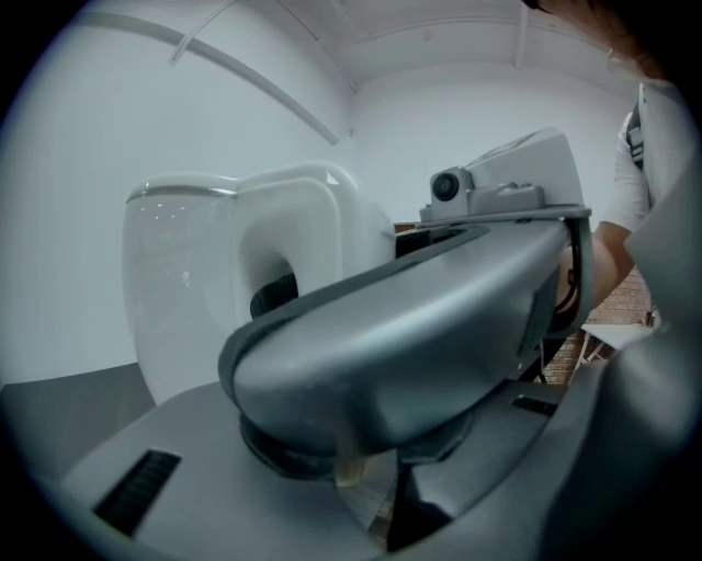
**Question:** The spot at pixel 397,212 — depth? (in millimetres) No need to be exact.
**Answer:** 1142

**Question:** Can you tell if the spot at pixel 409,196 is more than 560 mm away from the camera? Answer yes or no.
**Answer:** Yes.

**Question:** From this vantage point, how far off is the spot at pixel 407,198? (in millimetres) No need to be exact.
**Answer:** 1097

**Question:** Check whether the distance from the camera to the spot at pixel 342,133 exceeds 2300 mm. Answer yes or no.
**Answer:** No.

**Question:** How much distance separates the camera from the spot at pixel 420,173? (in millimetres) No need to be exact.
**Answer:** 1028

